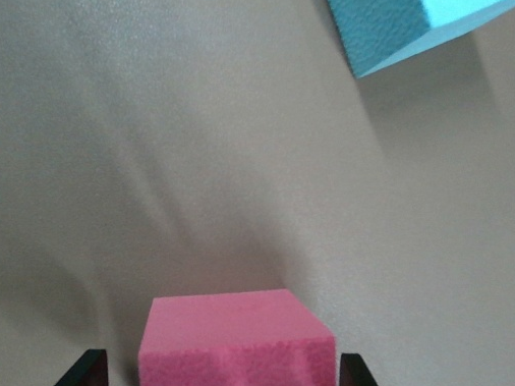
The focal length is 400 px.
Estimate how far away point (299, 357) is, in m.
0.120
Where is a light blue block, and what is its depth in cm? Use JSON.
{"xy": [392, 17], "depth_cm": 13.4}
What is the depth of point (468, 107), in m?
0.185
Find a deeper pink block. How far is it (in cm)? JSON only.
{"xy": [238, 367], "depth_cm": 11.7}
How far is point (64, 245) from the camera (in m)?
0.164
